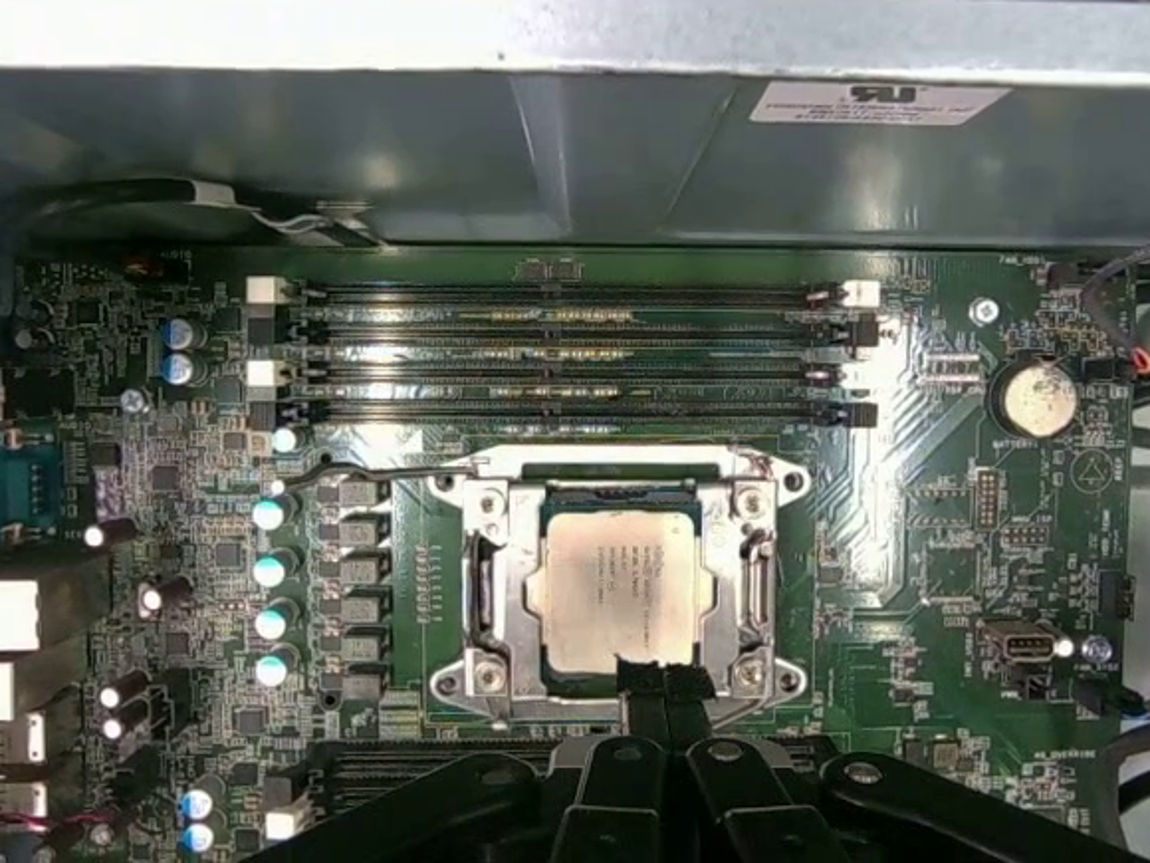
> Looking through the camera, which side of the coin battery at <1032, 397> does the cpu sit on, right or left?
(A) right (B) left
(B)
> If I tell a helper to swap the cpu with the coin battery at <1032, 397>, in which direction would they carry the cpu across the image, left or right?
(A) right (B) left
(A)
